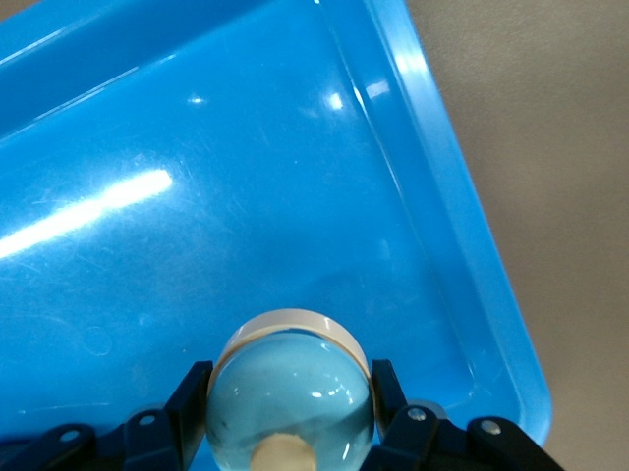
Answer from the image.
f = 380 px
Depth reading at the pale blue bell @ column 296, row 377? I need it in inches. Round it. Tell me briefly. Somewhere near 5 inches.
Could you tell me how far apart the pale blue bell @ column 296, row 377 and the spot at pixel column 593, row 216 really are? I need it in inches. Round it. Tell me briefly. I get 6 inches.
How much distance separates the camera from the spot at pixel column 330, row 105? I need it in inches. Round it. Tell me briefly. 7 inches.
